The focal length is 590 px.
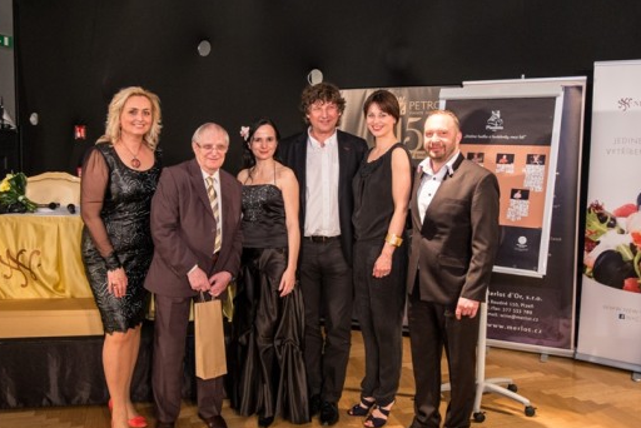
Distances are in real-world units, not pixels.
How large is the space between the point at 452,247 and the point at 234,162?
3.30 m

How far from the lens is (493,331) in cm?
417

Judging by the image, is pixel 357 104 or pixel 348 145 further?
pixel 357 104

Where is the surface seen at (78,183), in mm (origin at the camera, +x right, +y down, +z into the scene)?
(-1884, -239, 4539)

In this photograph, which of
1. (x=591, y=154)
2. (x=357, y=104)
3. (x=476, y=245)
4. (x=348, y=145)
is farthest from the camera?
(x=357, y=104)

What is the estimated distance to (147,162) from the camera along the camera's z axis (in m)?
2.68

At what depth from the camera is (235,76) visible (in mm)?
5281

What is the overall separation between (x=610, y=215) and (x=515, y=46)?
4.59 ft

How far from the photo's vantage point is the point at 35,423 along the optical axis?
2891mm

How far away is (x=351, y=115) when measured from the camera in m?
4.62

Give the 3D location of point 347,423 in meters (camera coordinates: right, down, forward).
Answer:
(0.13, 1.05, 2.98)

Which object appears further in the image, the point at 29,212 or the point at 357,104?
the point at 357,104

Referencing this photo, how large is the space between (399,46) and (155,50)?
2532mm

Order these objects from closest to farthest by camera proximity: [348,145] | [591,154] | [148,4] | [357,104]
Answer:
[348,145] < [591,154] < [357,104] < [148,4]

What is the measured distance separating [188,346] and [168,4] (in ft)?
12.3

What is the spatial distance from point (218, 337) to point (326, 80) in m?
2.80

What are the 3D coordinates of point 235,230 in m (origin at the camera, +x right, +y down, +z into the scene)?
(-0.40, 0.08, 2.77)

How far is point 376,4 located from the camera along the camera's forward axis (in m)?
4.67

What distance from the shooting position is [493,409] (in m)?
3.22

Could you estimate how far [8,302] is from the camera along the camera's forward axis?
3.13 m

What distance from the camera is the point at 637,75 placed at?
11.8ft

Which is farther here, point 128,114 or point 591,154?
point 591,154

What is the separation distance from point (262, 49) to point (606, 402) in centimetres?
373
